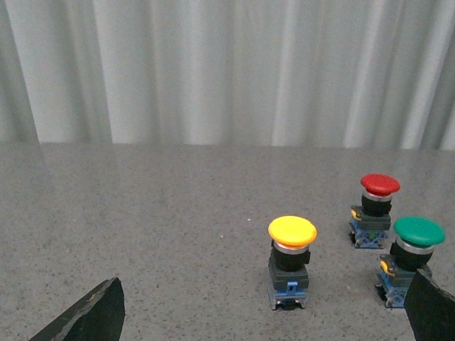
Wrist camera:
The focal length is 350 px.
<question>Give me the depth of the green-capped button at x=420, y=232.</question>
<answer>10.6 inches</answer>
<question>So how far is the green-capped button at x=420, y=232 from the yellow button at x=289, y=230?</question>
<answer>4.0 inches</answer>
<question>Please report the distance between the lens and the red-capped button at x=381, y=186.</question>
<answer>13.7 inches</answer>
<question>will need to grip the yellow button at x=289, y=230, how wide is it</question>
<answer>1.5 inches</answer>
